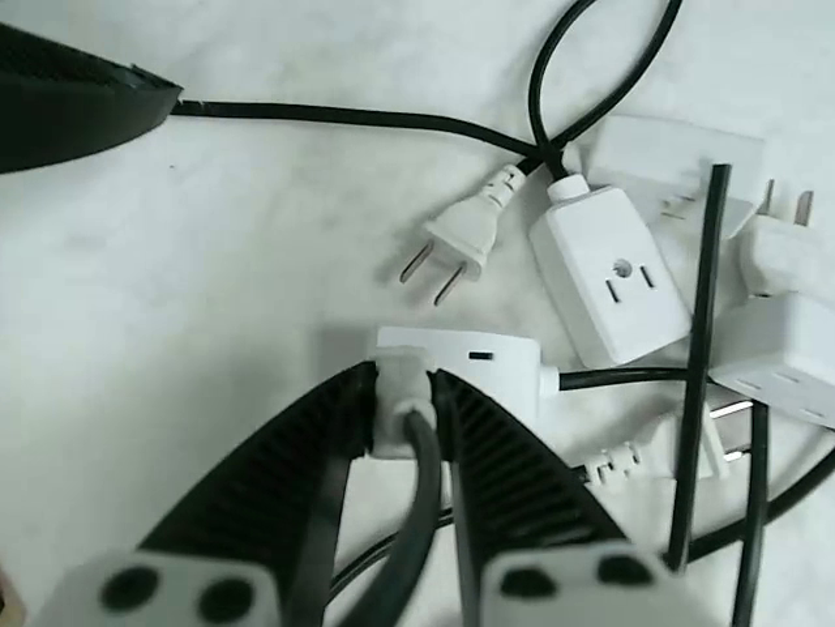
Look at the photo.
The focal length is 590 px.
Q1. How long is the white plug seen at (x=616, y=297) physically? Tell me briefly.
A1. Approximately 5.7 cm.

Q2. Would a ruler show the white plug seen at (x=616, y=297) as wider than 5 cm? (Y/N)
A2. N

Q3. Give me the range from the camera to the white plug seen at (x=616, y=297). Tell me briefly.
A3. The depth is 16.7 cm.

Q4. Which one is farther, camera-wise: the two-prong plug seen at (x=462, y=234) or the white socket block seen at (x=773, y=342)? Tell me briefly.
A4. The two-prong plug, I'd say.

